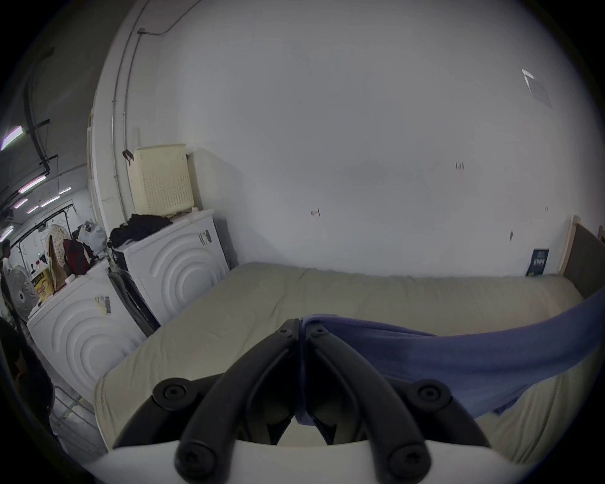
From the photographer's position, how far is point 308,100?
602 mm

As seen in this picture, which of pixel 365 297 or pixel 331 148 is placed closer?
pixel 365 297

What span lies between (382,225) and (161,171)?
1.258 metres

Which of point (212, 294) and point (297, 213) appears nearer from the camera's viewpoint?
point (212, 294)

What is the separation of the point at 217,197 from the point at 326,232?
723mm

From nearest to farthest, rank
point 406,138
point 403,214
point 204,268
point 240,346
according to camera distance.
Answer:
point 240,346 → point 406,138 → point 403,214 → point 204,268

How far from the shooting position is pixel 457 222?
1.841ft

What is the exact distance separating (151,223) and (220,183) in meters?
0.474

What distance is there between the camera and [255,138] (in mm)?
772

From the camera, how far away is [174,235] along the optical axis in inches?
29.79

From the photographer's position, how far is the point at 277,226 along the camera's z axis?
934mm

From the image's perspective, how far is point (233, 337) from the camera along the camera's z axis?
46.0 cm

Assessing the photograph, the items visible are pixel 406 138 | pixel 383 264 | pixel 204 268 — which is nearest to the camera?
pixel 406 138

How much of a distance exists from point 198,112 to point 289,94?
0.655 metres

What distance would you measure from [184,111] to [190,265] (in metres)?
1.061

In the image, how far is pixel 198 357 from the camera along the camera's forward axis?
38.6 centimetres

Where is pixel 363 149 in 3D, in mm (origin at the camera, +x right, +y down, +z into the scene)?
(237, -366, 618)

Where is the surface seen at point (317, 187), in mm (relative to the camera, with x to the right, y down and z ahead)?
(64, -243, 764)

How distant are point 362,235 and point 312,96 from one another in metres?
0.650

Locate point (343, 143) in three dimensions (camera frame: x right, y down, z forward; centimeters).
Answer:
(16.3, -40.0, 63.7)

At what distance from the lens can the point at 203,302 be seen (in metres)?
0.610

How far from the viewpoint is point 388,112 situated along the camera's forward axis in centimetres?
51.1

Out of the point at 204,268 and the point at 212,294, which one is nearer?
the point at 212,294
